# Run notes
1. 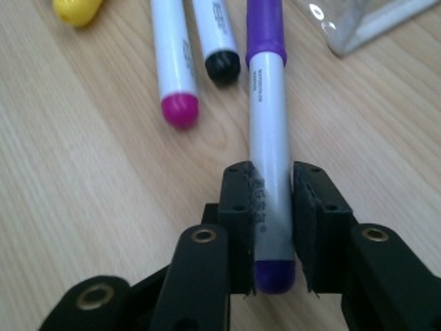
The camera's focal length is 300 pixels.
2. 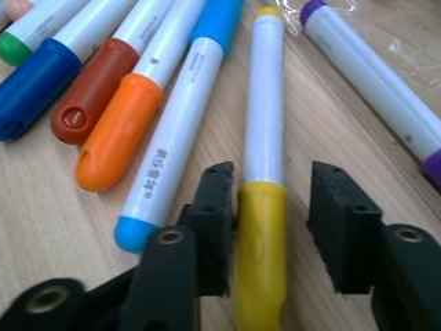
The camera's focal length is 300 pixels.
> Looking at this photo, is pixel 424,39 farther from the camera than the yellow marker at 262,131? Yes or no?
yes
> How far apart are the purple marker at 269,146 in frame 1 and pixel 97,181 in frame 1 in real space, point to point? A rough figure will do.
The actual distance between the purple marker at 269,146 in frame 1 and pixel 97,181 in frame 1 is close to 7 centimeters.
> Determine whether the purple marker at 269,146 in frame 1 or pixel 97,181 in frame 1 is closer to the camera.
Of pixel 97,181 in frame 1 and the purple marker at 269,146 in frame 1, the one nearer the lens is the purple marker at 269,146 in frame 1.
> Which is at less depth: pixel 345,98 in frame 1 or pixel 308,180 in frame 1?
Of the two, pixel 345,98 in frame 1 and pixel 308,180 in frame 1, the one nearest the camera is pixel 308,180 in frame 1.
